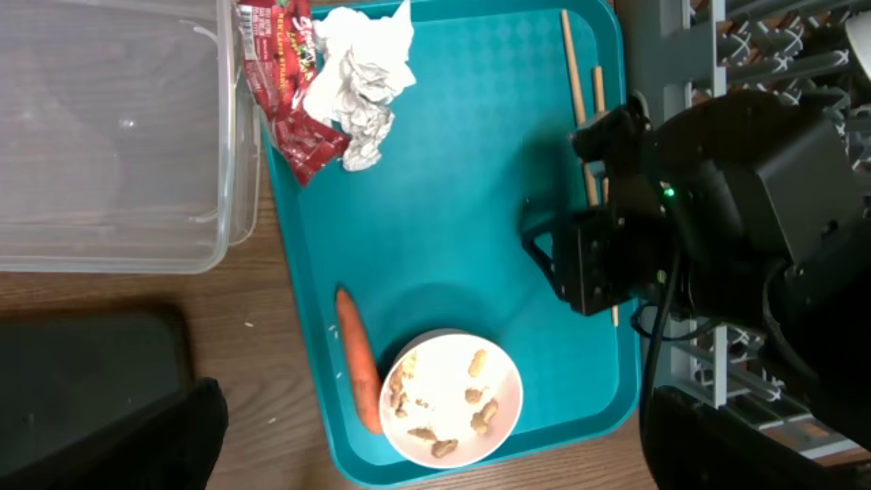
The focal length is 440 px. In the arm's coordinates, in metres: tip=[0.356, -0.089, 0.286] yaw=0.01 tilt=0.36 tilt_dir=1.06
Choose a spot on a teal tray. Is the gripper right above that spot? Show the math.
Teal tray: at (400, 229)
Going straight down, the gripper lands at: (373, 236)
Gap right in the image ≈ 0.023 m
Gap up in the image ≈ 0.006 m
Image right, in the arm's axes = (cos(yaw), sin(yaw)) = (cos(0.01), sin(0.01)) = (1.000, 0.010)
Image up, in the arm's axes = (-sin(yaw), cos(yaw)) = (-0.010, 1.000)
Move = gap right * image right + gap up * image up = 0.023 * (1.000, 0.010) + 0.006 * (-0.010, 1.000) = (0.023, 0.006) m
Goal = tip + move = (0.356, -0.089) + (0.023, 0.006) = (0.379, -0.083) m
Distance to move = sqrt(0.023^2 + 0.006^2) = 0.024 m
Lined up (within 0.02 m)? 0.024 >= 0.02, so no
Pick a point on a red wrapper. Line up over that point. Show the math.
Red wrapper: at (309, 143)
Going straight down, the gripper lands at: (373, 236)
Gap right in the image ≈ -0.047 m
Gap up in the image ≈ 0.073 m
Image right, in the arm's axes = (cos(yaw), sin(yaw)) = (cos(0.01), sin(0.01)) = (1.000, 0.010)
Image up, in the arm's axes = (-sin(yaw), cos(yaw)) = (-0.010, 1.000)
Move = gap right * image right + gap up * image up = -0.047 * (1.000, 0.010) + 0.073 * (-0.010, 1.000) = (-0.048, 0.073) m
Goal = tip + move = (0.356, -0.089) + (-0.048, 0.073) = (0.308, -0.016) m
Distance to move = sqrt((-0.048)^2 + 0.073^2) = 0.087 m
Lined up already (within 0.02 m)? 0.087 >= 0.02, so no
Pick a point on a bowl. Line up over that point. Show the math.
Bowl: at (445, 347)
Going straight down, the gripper lands at: (373, 236)
Gap right in the image ≈ 0.061 m
Gap up in the image ≈ -0.099 m
Image right, in the arm's axes = (cos(yaw), sin(yaw)) = (cos(0.01), sin(0.01)) = (1.000, 0.010)
Image up, in the arm's axes = (-sin(yaw), cos(yaw)) = (-0.010, 1.000)
Move = gap right * image right + gap up * image up = 0.061 * (1.000, 0.010) + (-0.099) * (-0.010, 1.000) = (0.062, -0.098) m
Goal = tip + move = (0.356, -0.089) + (0.062, -0.098) = (0.418, -0.187) m
Distance to move = sqrt(0.062^2 + (-0.098)^2) = 0.116 m
Lined up already (within 0.02 m)? 0.116 >= 0.02, so no
